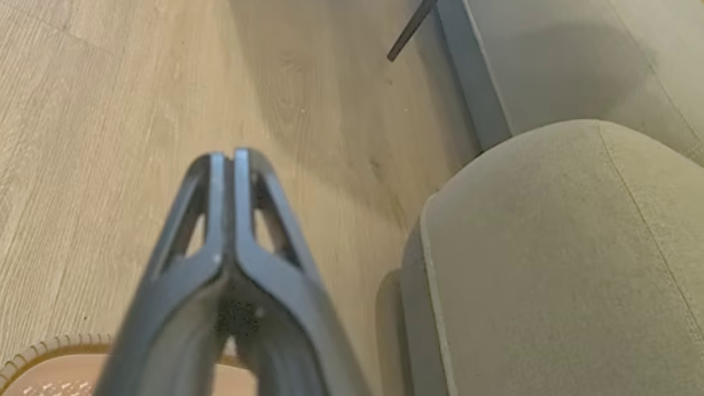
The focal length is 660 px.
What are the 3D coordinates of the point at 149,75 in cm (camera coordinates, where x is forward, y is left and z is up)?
(78.0, 25.2, 15.1)

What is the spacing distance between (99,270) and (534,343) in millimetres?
389

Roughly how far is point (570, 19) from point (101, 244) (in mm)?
830

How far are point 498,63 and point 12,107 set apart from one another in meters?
0.830

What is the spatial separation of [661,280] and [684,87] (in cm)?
48.1

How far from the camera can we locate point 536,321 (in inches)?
24.33

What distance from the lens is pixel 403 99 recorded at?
1145 millimetres

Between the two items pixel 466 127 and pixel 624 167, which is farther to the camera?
pixel 466 127

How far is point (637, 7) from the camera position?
107.3 centimetres

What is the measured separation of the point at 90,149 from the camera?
0.664m

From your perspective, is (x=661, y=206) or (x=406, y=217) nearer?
(x=661, y=206)

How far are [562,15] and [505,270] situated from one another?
0.611 meters

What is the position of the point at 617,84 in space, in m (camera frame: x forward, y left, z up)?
(0.983, -0.374, 0.165)

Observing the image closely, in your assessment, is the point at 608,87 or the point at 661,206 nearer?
the point at 661,206

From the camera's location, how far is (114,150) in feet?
2.244

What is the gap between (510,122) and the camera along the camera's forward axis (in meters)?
1.099

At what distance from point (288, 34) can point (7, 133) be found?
0.528 m

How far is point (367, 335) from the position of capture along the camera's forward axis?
0.782 meters

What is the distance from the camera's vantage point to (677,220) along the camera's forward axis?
618mm

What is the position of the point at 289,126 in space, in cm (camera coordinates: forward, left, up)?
(90.2, 8.7, 9.9)

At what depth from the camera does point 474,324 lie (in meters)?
0.665
